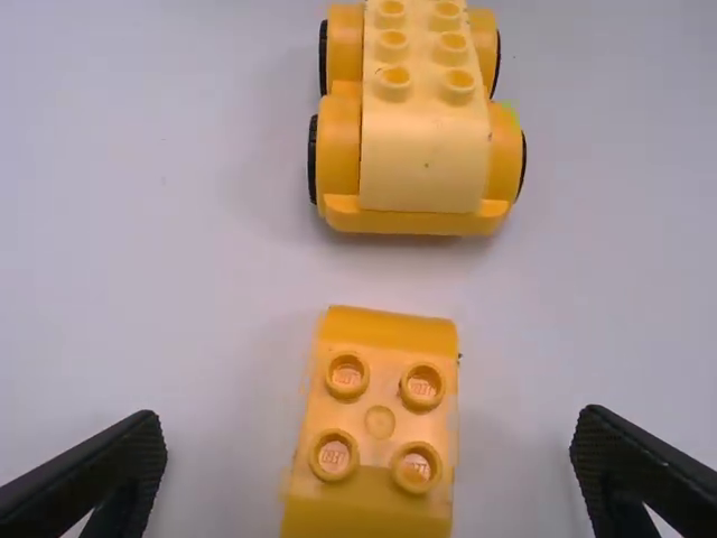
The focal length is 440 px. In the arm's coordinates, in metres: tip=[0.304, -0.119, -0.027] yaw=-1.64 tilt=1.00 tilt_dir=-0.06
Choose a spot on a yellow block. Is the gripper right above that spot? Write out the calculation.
Yellow block: at (376, 451)
Spot straight below the gripper: (370, 432)
Offset right in the picture ≈ 0.002 m
Offset up in the picture ≈ -0.006 m
Picture right, in the arm's axes = (cos(yaw), sin(yaw)) = (cos(-1.64), sin(-1.64)) = (-0.069, -0.998)
Picture up, in the arm's axes = (-sin(yaw), cos(yaw)) = (0.998, -0.069)
Move = offset right * picture right + offset up * picture up = 0.002 * (-0.069, -0.998) + (-0.006) * (0.998, -0.069) = (-0.006, -0.002) m
Goal = tip + move = (0.304, -0.119) + (-0.006, -0.002) = (0.298, -0.121) m
Distance to move = sqrt((-0.006)^2 + (-0.002)^2) = 0.006 m
Lined up (within 0.02 m)? 0.006 < 0.02, so yes
